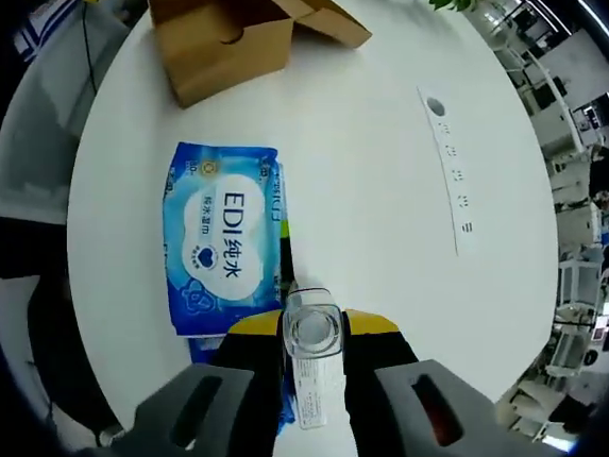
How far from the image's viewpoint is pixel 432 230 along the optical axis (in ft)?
0.868

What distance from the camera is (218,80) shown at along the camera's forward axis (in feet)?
0.693

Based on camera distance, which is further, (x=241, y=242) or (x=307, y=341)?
(x=241, y=242)

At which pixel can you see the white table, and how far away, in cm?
(398, 218), 25.8 cm

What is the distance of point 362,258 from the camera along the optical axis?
0.805ft

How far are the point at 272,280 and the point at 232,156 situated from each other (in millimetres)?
116

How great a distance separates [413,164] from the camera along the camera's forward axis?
0.271 meters

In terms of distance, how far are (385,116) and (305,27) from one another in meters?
0.225

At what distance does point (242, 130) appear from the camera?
0.238m

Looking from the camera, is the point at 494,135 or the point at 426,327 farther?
the point at 494,135

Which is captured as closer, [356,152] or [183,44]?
[183,44]

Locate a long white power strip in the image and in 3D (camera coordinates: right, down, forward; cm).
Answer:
(450, 170), at (22.2, -8.6, 28.2)

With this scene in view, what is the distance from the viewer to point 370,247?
0.248 metres

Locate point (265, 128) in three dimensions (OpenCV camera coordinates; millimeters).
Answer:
(-47, -118, 243)

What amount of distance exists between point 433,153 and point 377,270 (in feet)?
0.636

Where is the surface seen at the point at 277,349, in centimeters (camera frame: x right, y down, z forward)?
(-1.1, 4.7, 7.7)

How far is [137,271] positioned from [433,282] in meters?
0.366

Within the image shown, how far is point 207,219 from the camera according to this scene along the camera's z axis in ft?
0.600

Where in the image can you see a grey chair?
(41, 122)

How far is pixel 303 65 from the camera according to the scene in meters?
0.262
